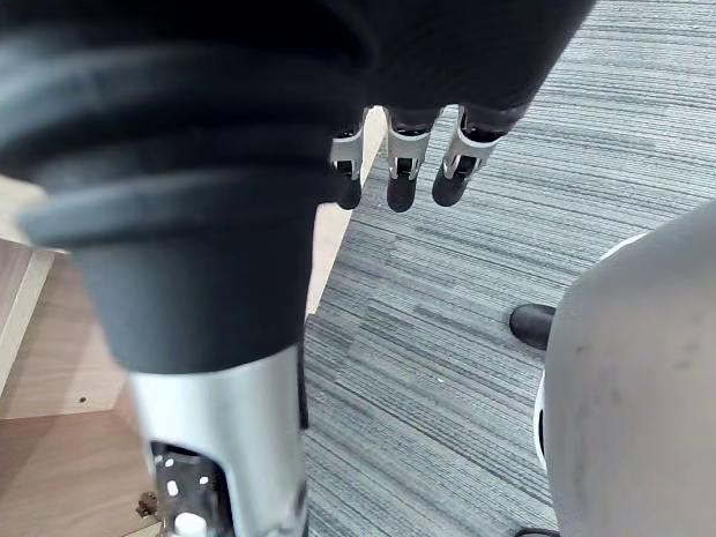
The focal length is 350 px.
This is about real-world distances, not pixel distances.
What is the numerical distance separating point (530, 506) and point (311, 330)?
47.2cm

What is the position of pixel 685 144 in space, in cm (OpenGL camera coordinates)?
(49.9, 18.8, -54.4)

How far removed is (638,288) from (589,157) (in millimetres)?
563

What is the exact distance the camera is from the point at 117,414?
773mm

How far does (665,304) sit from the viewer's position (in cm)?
12.5

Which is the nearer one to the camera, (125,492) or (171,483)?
(171,483)

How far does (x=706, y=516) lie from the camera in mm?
99

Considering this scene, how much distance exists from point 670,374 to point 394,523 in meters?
0.609

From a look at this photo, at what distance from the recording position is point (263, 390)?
6.1 cm

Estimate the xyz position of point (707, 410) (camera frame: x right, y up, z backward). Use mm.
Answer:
(105, -43, -104)

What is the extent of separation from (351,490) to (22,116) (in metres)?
0.711

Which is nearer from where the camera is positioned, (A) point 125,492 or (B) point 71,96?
(B) point 71,96

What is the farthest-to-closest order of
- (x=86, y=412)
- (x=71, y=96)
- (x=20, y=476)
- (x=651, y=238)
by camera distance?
(x=86, y=412)
(x=20, y=476)
(x=651, y=238)
(x=71, y=96)

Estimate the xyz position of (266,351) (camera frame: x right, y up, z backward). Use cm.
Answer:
(-1.6, -1.5, -6.0)

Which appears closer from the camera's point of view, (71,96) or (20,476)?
(71,96)

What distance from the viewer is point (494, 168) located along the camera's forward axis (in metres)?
0.649

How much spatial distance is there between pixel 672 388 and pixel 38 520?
701 mm

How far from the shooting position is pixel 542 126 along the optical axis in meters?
0.633

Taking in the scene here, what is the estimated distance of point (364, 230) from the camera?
0.727 meters

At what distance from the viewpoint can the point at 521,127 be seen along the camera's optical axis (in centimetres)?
64.6

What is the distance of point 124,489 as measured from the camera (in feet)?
1.858

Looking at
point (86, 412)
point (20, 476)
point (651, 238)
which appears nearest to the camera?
point (651, 238)

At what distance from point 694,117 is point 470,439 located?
61.1cm
